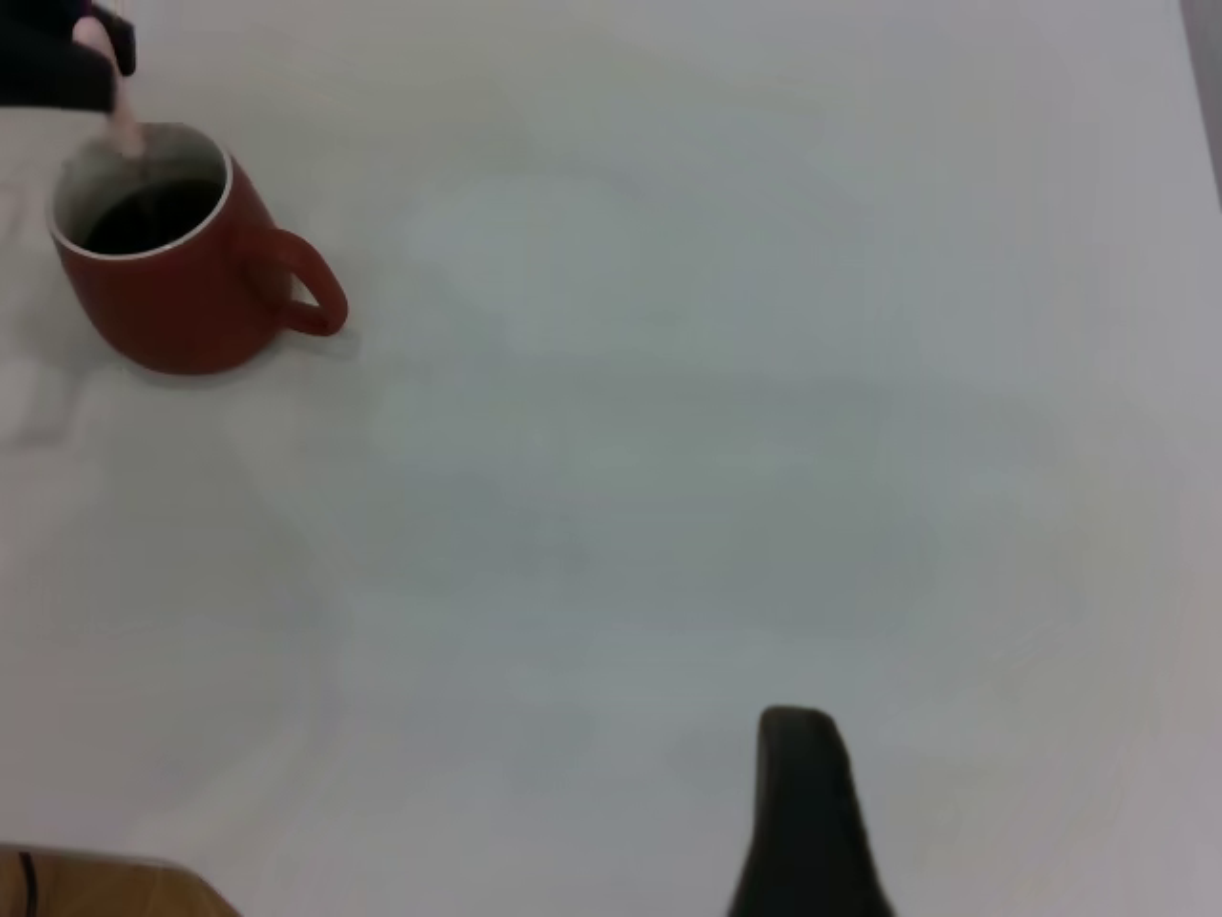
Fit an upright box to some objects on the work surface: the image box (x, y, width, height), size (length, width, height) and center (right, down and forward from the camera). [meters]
- red mug: [48, 124, 300, 250], [0.115, 0.084, 0.091], [-0.190, -0.096, 0.550] m

